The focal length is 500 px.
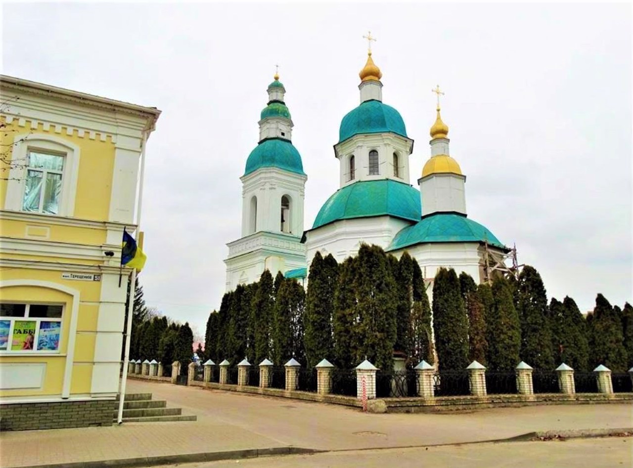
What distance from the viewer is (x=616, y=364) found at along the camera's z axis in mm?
20672

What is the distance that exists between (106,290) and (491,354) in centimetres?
1357

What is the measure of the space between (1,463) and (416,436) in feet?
22.8

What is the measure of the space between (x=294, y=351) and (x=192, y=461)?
12.8 meters

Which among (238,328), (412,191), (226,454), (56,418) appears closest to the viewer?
(226,454)

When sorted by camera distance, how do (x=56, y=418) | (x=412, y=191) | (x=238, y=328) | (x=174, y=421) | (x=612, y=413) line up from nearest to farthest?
(x=56, y=418)
(x=174, y=421)
(x=612, y=413)
(x=238, y=328)
(x=412, y=191)

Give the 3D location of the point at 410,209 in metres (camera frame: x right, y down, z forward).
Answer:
(5.54, -1.42, 29.33)

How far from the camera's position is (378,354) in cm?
1584

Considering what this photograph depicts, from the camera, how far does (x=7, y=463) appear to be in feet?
21.6

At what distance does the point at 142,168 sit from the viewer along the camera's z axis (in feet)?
36.8

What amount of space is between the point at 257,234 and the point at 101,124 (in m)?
28.9

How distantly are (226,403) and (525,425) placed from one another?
30.0 feet

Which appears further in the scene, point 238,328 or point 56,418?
point 238,328

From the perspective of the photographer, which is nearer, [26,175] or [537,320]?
[26,175]

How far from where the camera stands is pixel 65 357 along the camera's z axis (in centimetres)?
951

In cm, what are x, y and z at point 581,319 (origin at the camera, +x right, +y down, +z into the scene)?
(1093, 354, 2055)

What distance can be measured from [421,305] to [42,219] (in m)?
12.0

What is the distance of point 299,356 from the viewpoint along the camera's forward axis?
19938 millimetres

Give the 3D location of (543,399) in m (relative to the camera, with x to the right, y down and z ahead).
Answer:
(7.77, 5.67, 17.06)

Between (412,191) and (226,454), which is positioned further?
(412,191)

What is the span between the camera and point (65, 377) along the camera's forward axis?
9430mm

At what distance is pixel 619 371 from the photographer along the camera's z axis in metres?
20.4

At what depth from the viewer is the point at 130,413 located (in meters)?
10.7
